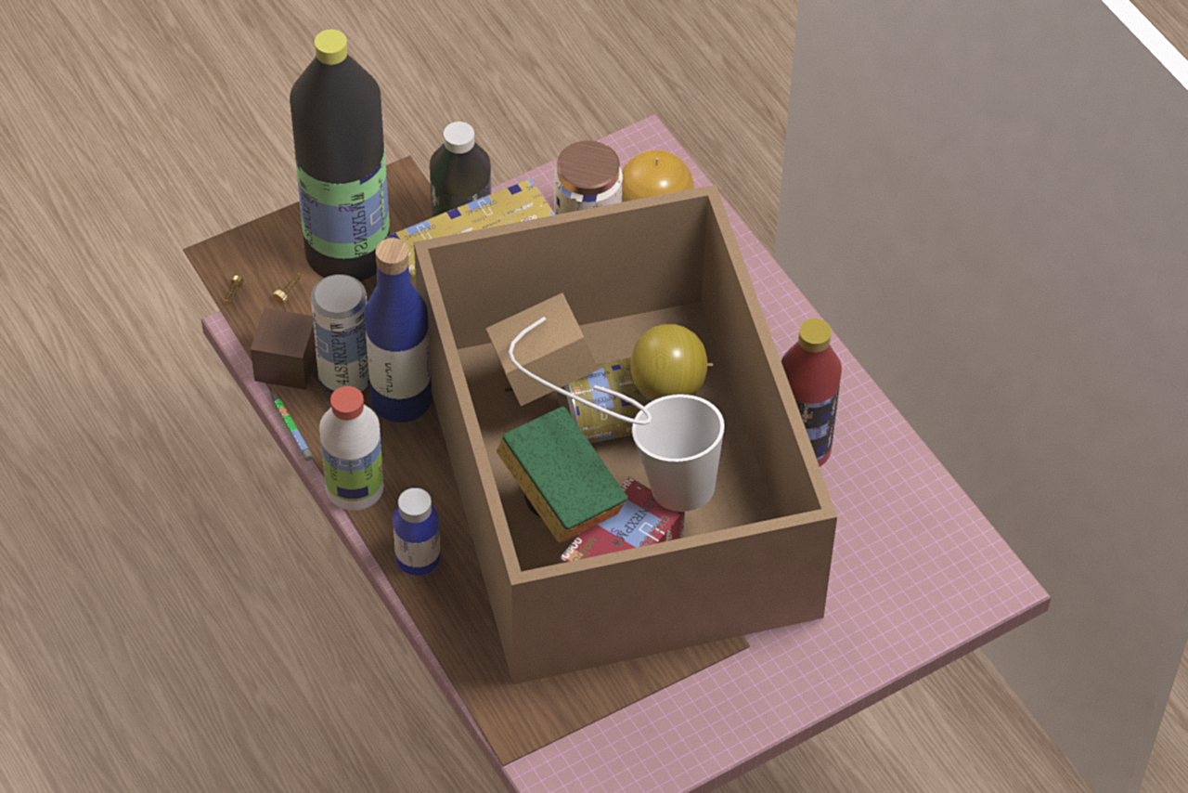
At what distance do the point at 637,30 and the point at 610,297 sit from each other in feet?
3.808

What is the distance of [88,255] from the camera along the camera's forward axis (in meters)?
3.904

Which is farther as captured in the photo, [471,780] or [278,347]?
[471,780]

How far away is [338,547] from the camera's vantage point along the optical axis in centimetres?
364.6

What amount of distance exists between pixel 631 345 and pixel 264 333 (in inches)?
14.41

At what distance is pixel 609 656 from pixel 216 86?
4.892ft

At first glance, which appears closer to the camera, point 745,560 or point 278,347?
point 745,560

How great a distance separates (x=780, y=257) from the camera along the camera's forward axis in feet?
11.830

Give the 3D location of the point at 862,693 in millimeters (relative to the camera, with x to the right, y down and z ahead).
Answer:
(249, 274, 2838)

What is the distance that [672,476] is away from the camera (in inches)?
110.60

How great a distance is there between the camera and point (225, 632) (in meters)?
3.574

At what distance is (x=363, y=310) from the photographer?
2936mm

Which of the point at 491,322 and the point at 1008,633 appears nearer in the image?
the point at 491,322

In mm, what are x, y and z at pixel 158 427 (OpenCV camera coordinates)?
(-532, 38, 3746)

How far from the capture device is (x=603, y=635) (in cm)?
280.7

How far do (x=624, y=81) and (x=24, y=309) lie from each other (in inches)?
33.52

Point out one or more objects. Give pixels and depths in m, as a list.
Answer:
- cup (680, 449): 2.881 m
- block (284, 349): 2.996 m

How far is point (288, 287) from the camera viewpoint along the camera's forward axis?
309.6cm
